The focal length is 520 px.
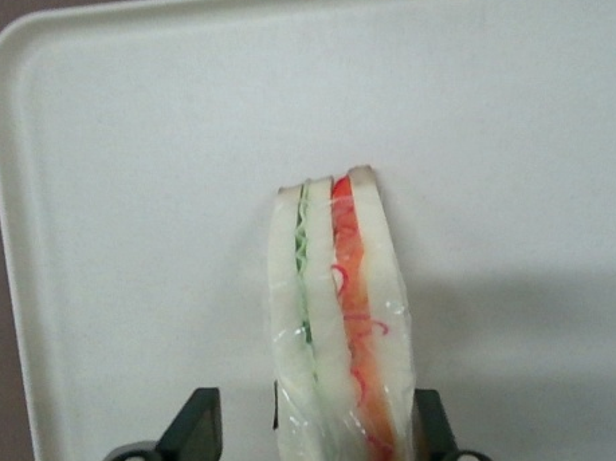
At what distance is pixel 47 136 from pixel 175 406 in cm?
14.4

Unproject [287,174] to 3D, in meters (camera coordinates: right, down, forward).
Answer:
(-0.009, -0.026, 0.246)

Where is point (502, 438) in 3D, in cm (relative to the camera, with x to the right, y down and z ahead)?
(9.2, 9.9, 23.6)

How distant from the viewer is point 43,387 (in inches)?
10.52

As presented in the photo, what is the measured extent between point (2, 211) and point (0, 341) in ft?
0.216

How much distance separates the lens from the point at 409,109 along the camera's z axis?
237 millimetres

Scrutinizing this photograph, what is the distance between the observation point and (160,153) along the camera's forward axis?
0.836ft

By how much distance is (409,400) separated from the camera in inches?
6.50

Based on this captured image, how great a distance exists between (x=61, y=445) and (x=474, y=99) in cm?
26.1

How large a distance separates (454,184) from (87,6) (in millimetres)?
192

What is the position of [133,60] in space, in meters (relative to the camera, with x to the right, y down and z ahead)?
(-0.081, -0.080, 0.255)

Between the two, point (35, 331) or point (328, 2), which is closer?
point (328, 2)

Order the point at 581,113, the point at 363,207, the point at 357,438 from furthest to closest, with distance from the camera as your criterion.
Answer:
1. the point at 581,113
2. the point at 363,207
3. the point at 357,438

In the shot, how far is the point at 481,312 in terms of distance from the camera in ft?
0.772

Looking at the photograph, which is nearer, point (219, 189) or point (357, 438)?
point (357, 438)

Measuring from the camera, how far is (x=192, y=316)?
256mm

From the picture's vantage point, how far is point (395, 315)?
171 mm

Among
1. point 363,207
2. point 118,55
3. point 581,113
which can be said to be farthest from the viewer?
point 118,55

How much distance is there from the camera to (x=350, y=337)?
0.172m

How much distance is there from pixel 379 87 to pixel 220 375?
0.156 meters

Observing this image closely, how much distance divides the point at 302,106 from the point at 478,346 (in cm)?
13.9

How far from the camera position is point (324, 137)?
9.57 inches

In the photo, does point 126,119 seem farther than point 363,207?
Yes
